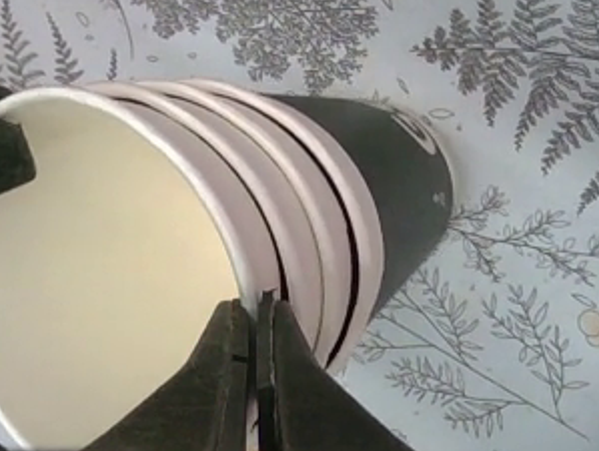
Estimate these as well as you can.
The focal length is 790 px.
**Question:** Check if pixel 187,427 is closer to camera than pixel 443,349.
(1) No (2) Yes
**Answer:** 2

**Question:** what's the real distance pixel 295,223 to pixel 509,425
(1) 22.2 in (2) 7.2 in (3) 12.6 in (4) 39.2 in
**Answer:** 2

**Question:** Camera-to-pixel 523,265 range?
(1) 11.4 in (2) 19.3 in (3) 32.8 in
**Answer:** 1

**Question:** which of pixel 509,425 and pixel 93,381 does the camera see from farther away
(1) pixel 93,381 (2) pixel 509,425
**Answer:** 2

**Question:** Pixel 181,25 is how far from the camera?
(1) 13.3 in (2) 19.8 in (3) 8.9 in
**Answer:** 1

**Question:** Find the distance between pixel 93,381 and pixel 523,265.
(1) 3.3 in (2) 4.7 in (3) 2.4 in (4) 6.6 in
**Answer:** 4

